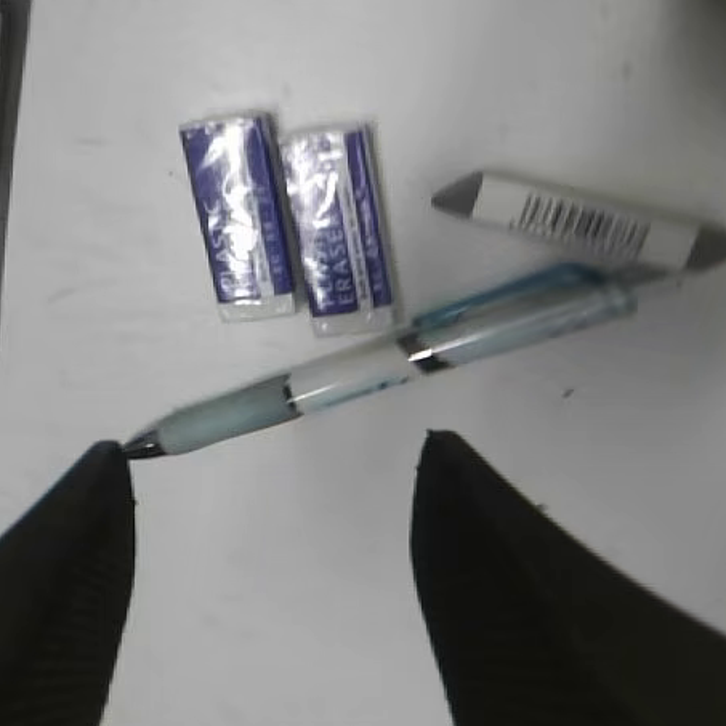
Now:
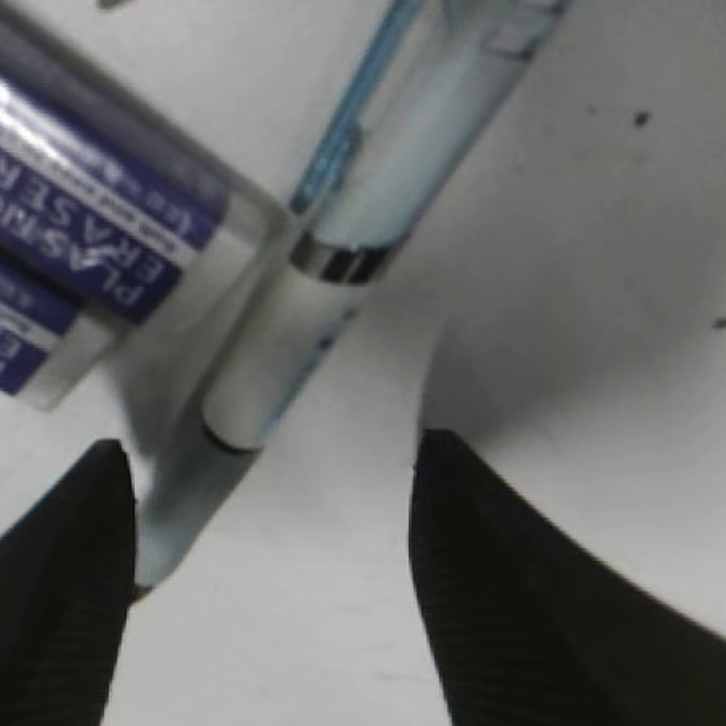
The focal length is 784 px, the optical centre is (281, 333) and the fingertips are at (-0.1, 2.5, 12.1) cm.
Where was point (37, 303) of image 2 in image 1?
[282, 271]
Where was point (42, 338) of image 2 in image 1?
[265, 289]
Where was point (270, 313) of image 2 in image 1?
[368, 355]
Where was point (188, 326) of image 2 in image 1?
[333, 331]
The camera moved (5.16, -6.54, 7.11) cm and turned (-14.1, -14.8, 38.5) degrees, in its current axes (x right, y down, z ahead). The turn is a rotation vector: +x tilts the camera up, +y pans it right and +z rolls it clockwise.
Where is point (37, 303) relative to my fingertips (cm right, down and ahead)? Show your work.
Match in image 1: (282, 271)
Lens distortion: small
Without the rotation = (282, 271) rotated by (14.1, 14.8, -38.5) degrees = (370, 24)
Shift in x = 370 - 37 = 333 px
Pixels from centre = 370 - 281 = 89 px
Depth = (focal length * move right - pixels from centre * move ahead) / shift = (784 * 5.16 - 89 * 7.11) / 333 = (4045.44 - 632.79) / 333 = 3412.65 / 333 = 10.2 cm
Right of the camera = (x - centre x) * depth / focal length = (37 - 281) * 10.2 / 784 = -3.2 cm
Down from the camera = (y - centre y) * depth / focal length = (303 - 333) * 10.2 / 784 = -0.4 cm
Offset = (right, down, depth) - fingertips = (-3.2, -0.4, 10.2) - (-0.1, 2.5, 12.1) = (-3.1, -2.9, -1.9) cm
Between the fingers? no
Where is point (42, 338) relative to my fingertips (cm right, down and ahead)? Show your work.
Match in image 1: (265, 289)
Lens distortion: small
Without the rotation = (265, 289) rotated by (14.1, 14.8, -38.5) degrees = (368, 52)
Shift in x = 368 - 42 = 326 px
Pixels from centre = 368 - 281 = 87 px
Depth = (focal length * move right - pixels from centre * move ahead) / shift = (784 * 5.16 - 87 * 7.11) / 326 = (4045.44 - 618.57) / 326 = 3426.87 / 326 = 10.5 cm
Right of the camera = (x - centre x) * depth / focal length = (42 - 281) * 10.5 / 784 = -3.2 cm
Down from the camera = (y - centre y) * depth / focal length = (338 - 333) * 10.5 / 784 = 0.1 cm
Offset = (right, down, depth) - fingertips = (-3.2, 0.1, 10.5) - (-0.1, 2.5, 12.1) = (-3.1, -2.4, -1.6) cm
Between the fingers? no
